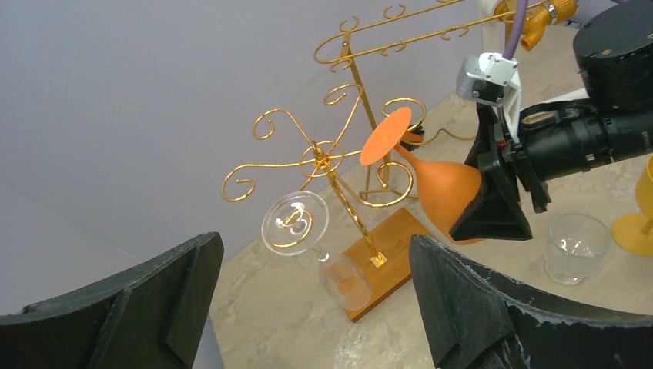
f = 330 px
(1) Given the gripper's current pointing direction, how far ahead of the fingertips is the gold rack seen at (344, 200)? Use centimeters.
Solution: Approx. 23.2 cm.
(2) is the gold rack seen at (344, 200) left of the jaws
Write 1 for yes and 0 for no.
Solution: 0
